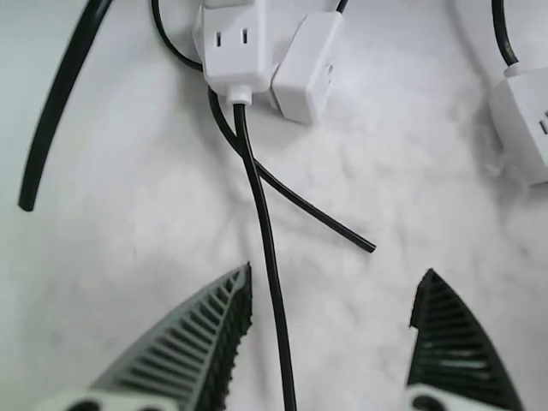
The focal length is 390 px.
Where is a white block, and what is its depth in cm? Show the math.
Position in the image: (303, 63)
Edge pixels: (282, 60), (332, 70)
Apparent span = √((332 − 282)² + (70 − 60)²) = 51 px
Real span ≈ 2.4 cm
Depth = focal length × real span / apparent span = 390 × 2.4 / 51 = 18.4 cm
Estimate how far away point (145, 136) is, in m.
0.190
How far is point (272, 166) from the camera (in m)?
0.185
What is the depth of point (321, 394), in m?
0.159
